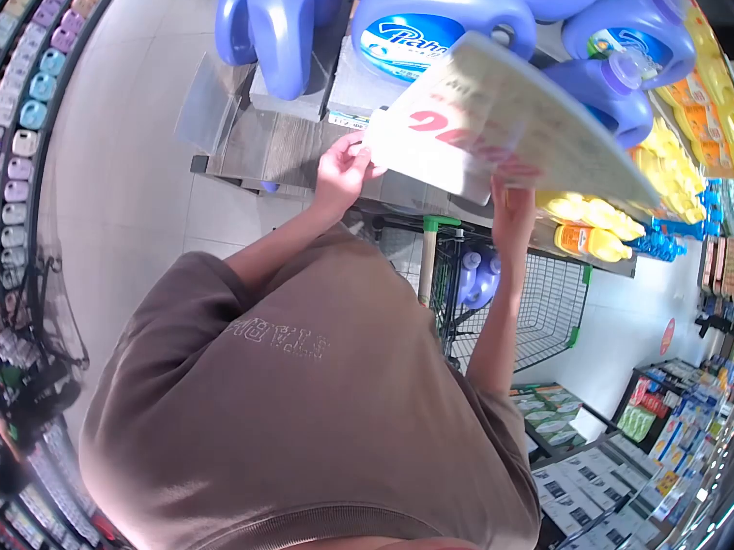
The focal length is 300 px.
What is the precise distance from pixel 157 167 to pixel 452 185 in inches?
52.98

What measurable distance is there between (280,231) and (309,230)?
37mm

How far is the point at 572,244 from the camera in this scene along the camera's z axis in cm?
66.3

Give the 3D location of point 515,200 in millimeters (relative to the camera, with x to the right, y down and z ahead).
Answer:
(203, -101, 364)

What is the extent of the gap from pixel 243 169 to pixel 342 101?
0.938ft

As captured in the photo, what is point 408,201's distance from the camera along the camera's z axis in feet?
2.16

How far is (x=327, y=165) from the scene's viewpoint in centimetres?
36.8

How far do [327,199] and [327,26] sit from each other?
39.5cm

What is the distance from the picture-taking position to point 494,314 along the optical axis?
0.41 m

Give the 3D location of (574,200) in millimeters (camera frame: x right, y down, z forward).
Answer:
(446, -156, 512)

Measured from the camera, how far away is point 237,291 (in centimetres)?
35.9

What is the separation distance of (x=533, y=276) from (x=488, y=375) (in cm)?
96.7

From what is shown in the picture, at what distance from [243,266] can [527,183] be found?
39.1 cm

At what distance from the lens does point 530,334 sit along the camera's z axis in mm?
1117

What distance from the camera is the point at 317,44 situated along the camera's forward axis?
44.2cm

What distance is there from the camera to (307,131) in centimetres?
58.6

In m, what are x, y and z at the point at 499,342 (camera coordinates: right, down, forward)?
(0.195, 0.099, 0.402)

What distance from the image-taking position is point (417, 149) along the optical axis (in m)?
0.41
